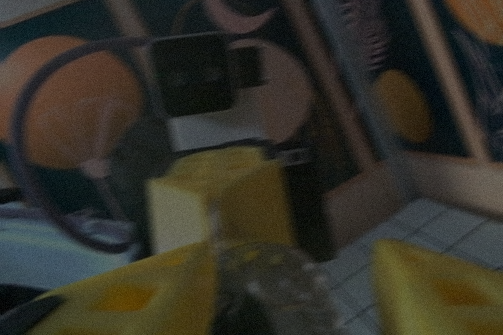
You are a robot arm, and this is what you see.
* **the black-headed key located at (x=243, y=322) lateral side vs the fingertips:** left
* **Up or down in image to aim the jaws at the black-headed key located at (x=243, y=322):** down
